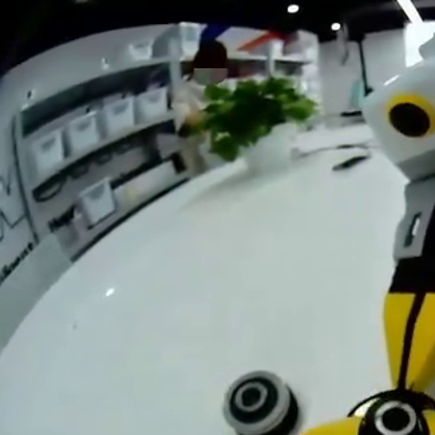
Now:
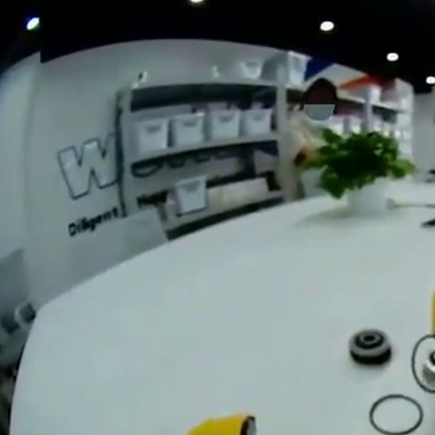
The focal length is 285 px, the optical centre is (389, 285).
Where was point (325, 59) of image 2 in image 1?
[222, 24]
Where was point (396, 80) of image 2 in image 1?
[299, 32]
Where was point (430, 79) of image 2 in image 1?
[335, 26]
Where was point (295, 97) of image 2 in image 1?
[188, 68]
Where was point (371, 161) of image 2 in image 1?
[262, 107]
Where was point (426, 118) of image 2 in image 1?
[333, 63]
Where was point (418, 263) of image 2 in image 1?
[330, 220]
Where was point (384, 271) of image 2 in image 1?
[284, 242]
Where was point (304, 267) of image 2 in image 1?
[185, 261]
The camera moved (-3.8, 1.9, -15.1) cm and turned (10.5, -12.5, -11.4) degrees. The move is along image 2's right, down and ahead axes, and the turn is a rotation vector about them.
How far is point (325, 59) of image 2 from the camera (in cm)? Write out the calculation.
Match in image 1: (222, 24)
Lens distortion: too large to triangulate
Depth: about 290.1 cm
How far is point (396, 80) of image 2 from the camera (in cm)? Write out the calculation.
Match in image 1: (299, 32)
Lens distortion: too large to triangulate
Depth: about 389.1 cm
